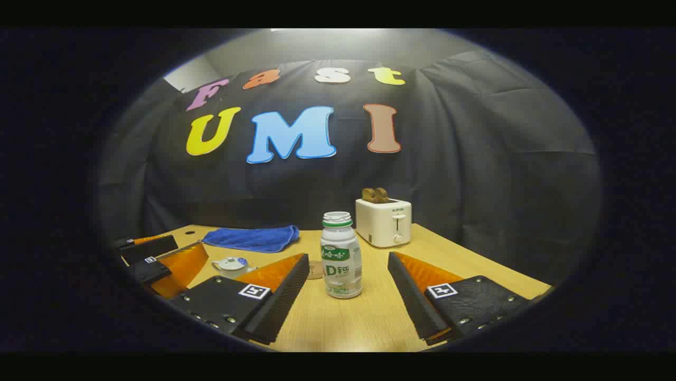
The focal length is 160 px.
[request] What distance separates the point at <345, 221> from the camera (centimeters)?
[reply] 21.0cm.
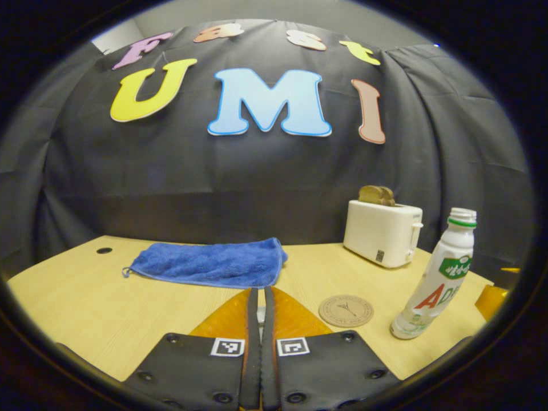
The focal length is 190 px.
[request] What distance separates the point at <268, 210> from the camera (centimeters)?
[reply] 58.0cm.
